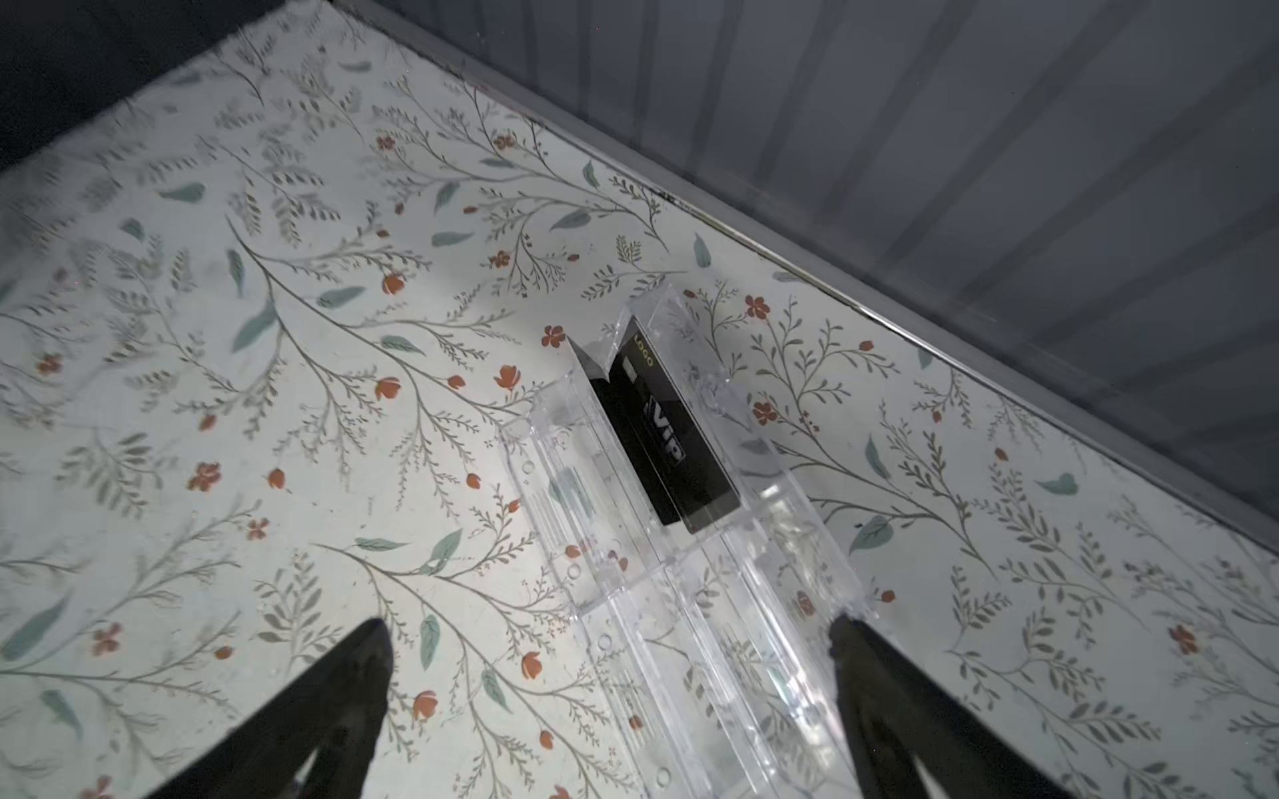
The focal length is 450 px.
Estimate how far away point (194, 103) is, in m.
0.362
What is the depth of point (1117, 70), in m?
0.203
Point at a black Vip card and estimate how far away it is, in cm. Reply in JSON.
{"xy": [686, 484], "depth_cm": 19.3}
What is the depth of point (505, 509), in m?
0.261
